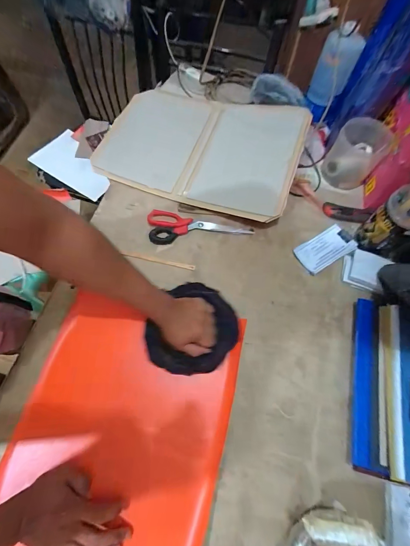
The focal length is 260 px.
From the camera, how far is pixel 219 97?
2.442 feet

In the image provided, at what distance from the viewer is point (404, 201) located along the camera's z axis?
494 mm

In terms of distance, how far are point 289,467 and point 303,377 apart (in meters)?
0.143

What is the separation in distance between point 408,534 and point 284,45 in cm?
102.0

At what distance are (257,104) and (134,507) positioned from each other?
87.8 centimetres

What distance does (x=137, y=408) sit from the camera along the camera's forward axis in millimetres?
462

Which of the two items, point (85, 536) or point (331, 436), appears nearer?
point (85, 536)

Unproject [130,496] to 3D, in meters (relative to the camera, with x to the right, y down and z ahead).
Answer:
(-0.114, 0.342, 0.399)

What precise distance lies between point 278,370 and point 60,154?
3.908ft

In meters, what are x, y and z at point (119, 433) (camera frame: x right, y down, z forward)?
(-0.144, 0.271, 0.440)

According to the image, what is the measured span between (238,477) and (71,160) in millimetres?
1239

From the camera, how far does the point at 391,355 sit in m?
0.469

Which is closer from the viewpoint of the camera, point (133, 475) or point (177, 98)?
point (133, 475)

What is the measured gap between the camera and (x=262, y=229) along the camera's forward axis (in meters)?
0.594

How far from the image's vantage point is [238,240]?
587 mm

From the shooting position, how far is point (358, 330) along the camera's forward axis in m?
0.508

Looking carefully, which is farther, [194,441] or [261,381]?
[261,381]

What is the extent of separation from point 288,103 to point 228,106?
0.155m

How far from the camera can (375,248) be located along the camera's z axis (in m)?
0.550

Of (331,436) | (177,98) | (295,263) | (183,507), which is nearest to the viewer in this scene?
(183,507)

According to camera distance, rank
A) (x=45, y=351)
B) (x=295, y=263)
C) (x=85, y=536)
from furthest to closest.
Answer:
(x=295, y=263)
(x=45, y=351)
(x=85, y=536)

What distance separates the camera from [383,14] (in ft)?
1.673

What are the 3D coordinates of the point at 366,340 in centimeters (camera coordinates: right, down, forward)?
(30.6, 12.8, 49.6)
